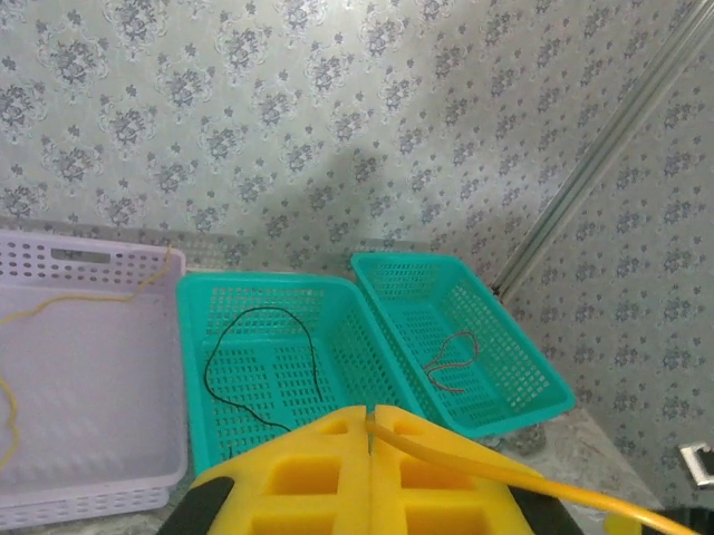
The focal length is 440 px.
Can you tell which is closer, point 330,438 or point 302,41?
point 330,438

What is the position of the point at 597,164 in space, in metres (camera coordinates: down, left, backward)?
(-0.211, -0.477, -0.881)

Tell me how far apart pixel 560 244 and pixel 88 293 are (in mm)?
900

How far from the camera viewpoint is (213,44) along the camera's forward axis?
1.705 ft

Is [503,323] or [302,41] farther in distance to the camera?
[503,323]

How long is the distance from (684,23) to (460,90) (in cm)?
42.8

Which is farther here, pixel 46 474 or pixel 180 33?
pixel 180 33

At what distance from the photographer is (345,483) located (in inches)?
2.47

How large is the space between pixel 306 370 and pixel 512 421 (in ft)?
0.959

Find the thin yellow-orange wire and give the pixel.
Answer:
[491, 470]

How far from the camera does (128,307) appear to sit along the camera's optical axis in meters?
0.610

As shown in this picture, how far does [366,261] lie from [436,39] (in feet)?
1.157

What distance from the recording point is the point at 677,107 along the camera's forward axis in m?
0.776

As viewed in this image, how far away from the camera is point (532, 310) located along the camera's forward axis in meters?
1.023

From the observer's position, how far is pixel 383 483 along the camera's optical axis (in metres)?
0.062

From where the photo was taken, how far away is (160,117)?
55.3 cm

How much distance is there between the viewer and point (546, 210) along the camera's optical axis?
0.963 metres

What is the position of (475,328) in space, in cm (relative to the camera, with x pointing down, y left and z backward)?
(11.1, -20.9, -80.6)
